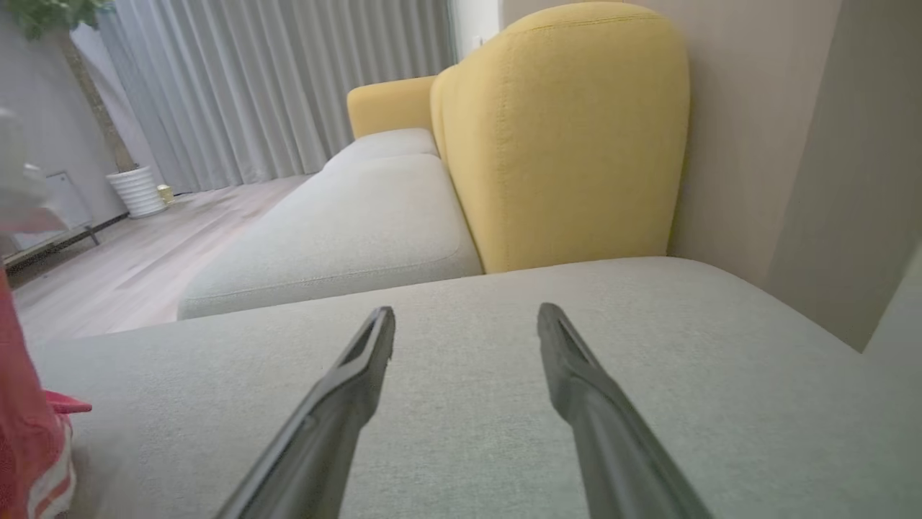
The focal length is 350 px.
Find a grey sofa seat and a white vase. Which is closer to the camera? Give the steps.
Grey sofa seat: pixel (786, 422), depth ≈ 23.3 cm
White vase: pixel (132, 182), depth ≈ 276.9 cm
Compare the depths: 23.3 < 276.9
Closer: grey sofa seat
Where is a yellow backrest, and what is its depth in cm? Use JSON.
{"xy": [562, 101], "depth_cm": 47.0}
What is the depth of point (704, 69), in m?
0.478
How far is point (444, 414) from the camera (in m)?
0.265
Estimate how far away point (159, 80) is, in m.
3.093
